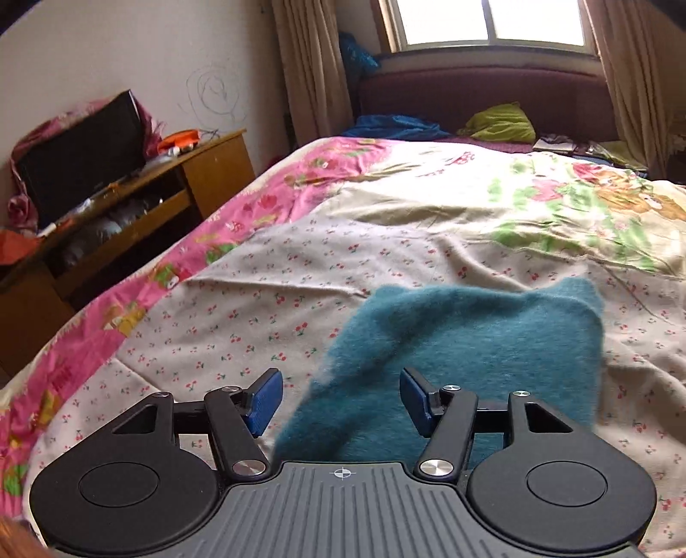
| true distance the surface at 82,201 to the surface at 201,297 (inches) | 43.7 |
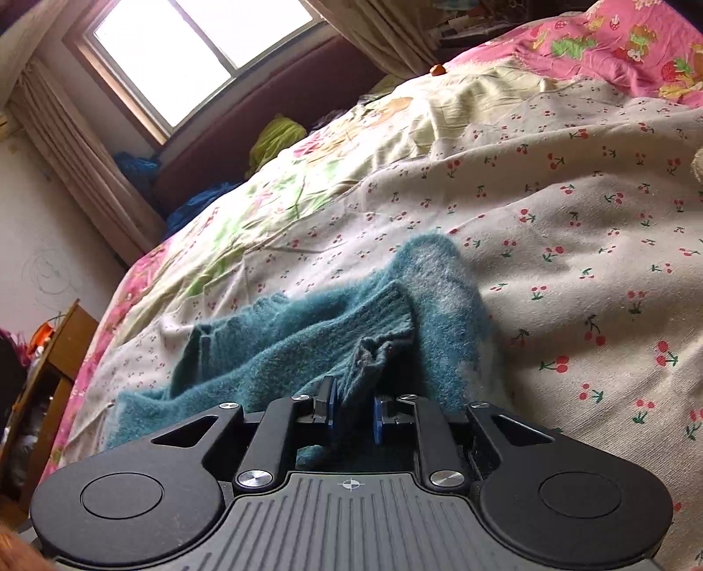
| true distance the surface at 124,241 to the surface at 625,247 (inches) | 97.9 |
